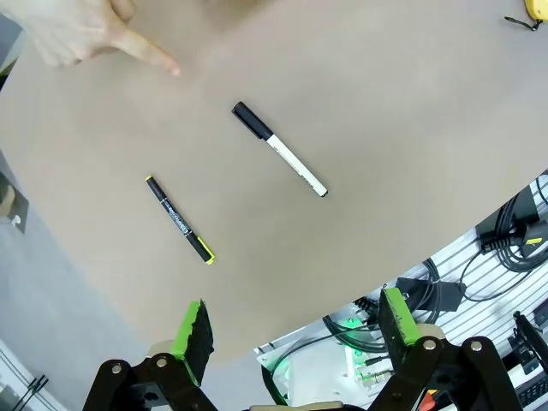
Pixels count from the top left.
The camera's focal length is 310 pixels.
Estimate how far from the lens the white marker near (281,151) is. I need it in m. Reply in plain English. The camera is 0.331 m from the white marker near (281,151).
Find the distance between point (50,193) and the camera. I need it in m. Reply in plain English. Around 0.399 m.
What's the distance from my viewpoint to point (64,133) in m? Reply in plain English. That's 0.361 m.
Point (515,153) and point (260,330): how much farther off is the second one in m? Reply in plain English. Estimated 0.129 m.
Tell me which of point (488,55) and point (12,244) is more distant from the lens. Reply in plain English. Probably point (12,244).
Camera distance of point (378,29) in m? Reply in plain English. The depth is 0.276 m.
what's the real distance point (260,330) to point (50,193)
I need it in m. Reply in plain English. My estimate is 0.386 m.
